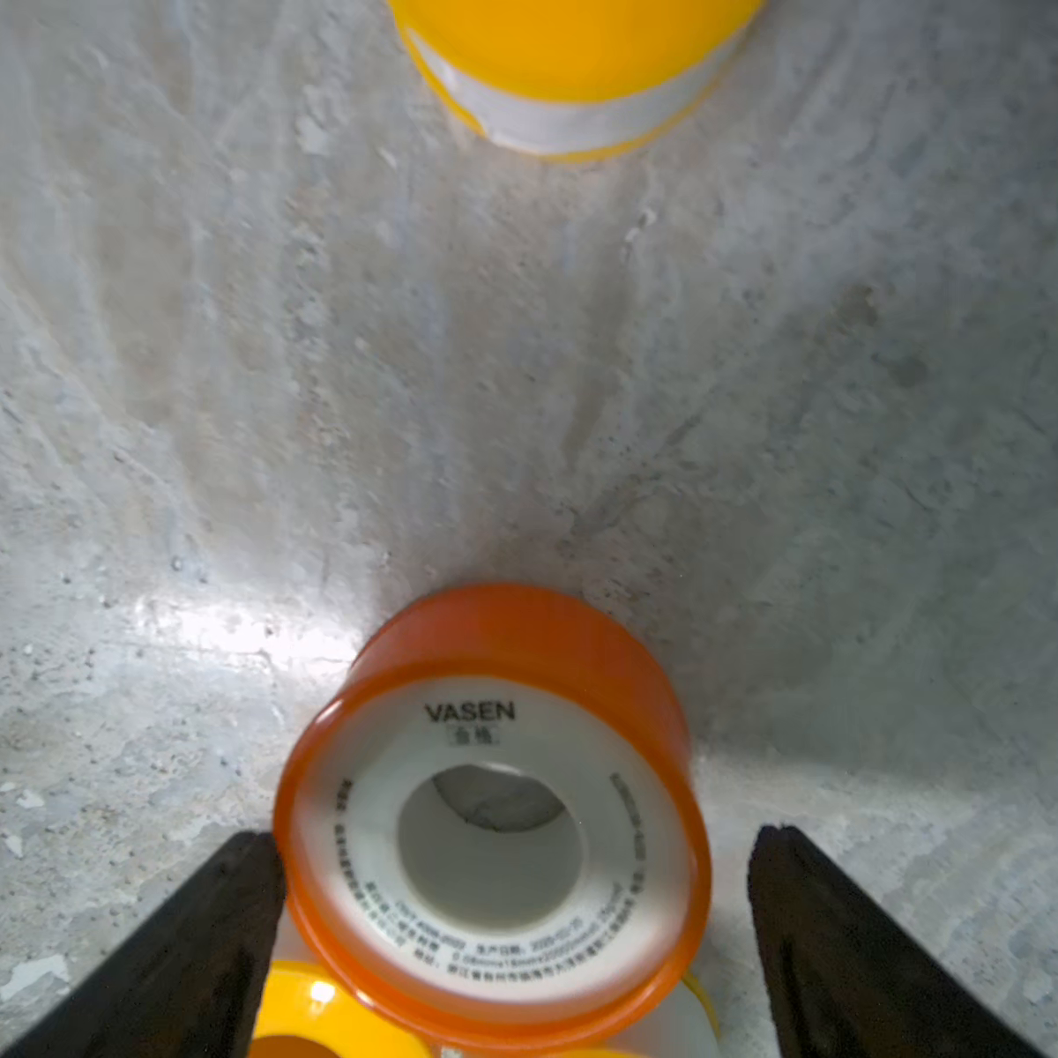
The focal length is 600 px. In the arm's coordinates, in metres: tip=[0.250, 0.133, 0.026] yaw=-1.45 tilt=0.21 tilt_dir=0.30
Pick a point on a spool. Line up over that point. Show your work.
Spool: pixel (512, 931)
Going straight down, the gripper lands at: (511, 769)
Offset right in the picture ≈ 0.000 m
Offset up in the picture ≈ -0.013 m
Picture right, in the arm's axes = (cos(yaw), sin(yaw)) = (cos(-1.45), sin(-1.45)) = (0.121, -0.993)
Picture up, in the arm's axes = (-sin(yaw), cos(yaw)) = (0.993, 0.121)
Move = offset right · picture right + offset up · picture up = 0.000 · (0.121, -0.993) + (-0.013) · (0.993, 0.121) = (-0.013, -0.002) m
New position = tip + move = (0.250, 0.133) + (-0.013, -0.002) = (0.237, 0.131) m
Distance to move = √((-0.013)² + (-0.002)²) = 0.013 m
Already lined up (within 0.02 m)? 0.013 < 0.02, so yes
